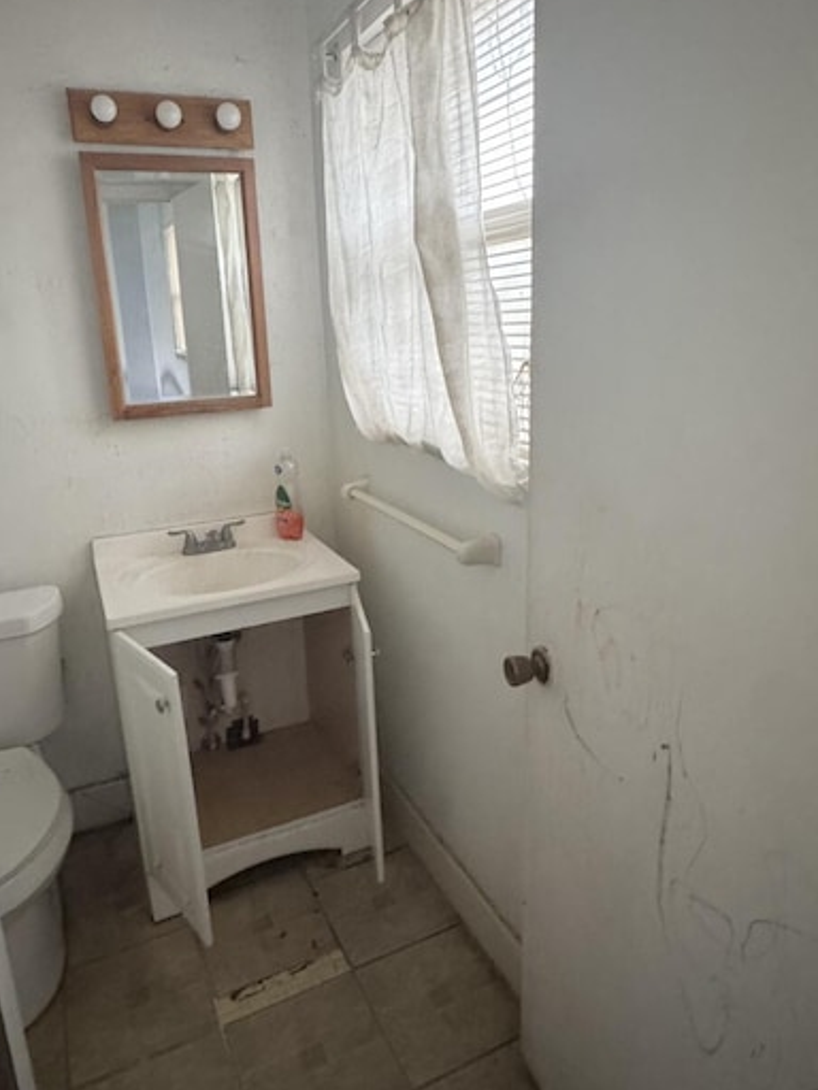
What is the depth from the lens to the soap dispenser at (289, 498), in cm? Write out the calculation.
Opposite edges: (286, 455), (290, 541)
Real span parallel to the image plane ≈ 25.1 cm
Span in pixels = √((290 - 286)² + (541 - 455)²) = 86 px
Focal length ≈ 670 px
Distance = focal length × real span / span in pixels = 670 × 25.1 / 86 = 195.5 cm
